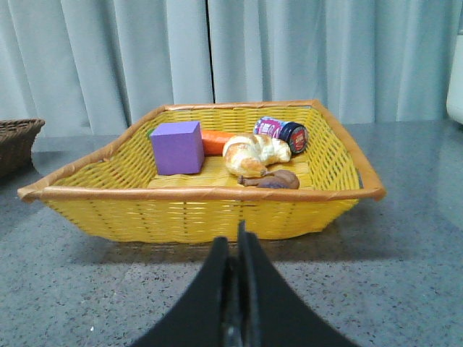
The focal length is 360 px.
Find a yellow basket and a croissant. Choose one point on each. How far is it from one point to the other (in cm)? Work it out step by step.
Yellow basket: pixel (111, 193), depth: about 27.6 cm
Croissant: pixel (248, 152), depth: about 45.9 cm
Difference in the image plane: about 12.2 cm
Depth difference = 45.9 - 27.6 = 18.3 cm
Distance = sqrt(difference in the image plane^2 + depth difference^2) = sqrt(12.2^2 + 18.3^2) = 22.0 cm
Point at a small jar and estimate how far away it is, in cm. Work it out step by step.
Pixel: (293, 133)
Edges: (259, 119), (307, 144)
Span in the image = sqrt((307 - 259)^2 + (144 - 119)^2) = 54 px
Actual span: about 8.4 cm
Depth = focal length * actual span / span in the image = 360 * 8.4 / 54 = 56.0 cm
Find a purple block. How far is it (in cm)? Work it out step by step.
Pixel: (177, 141)
Edges: (153, 150), (202, 146)
Span in the image = sqrt((202 - 153)^2 + (150 - 146)^2) = 49 px
Actual span: about 7.0 cm
Depth = focal length * actual span / span in the image = 360 * 7.0 / 49 = 51.4 cm
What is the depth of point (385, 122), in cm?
74.3
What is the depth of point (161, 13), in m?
0.725
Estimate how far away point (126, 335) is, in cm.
23.6
